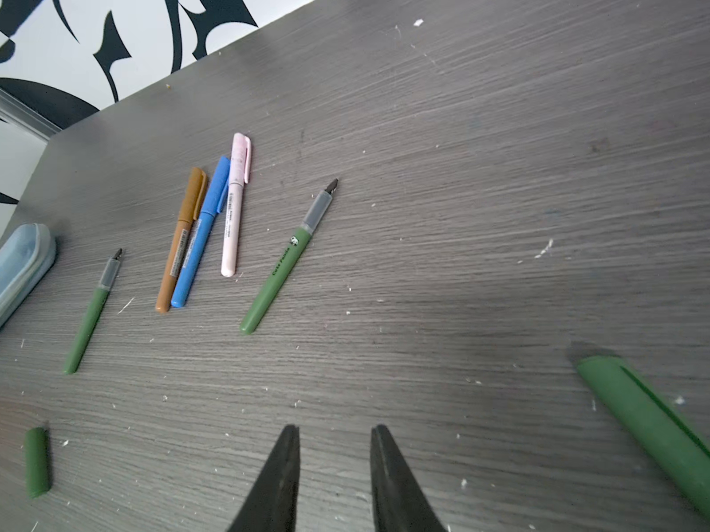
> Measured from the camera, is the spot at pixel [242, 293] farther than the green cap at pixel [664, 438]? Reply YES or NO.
YES.
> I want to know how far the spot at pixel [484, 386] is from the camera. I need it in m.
0.146 m.
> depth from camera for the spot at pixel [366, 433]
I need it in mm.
158 mm.
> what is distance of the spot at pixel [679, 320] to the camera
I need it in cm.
12.8 cm.
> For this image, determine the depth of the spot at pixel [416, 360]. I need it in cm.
16.2 cm.
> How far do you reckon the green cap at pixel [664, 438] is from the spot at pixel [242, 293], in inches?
9.3 in.
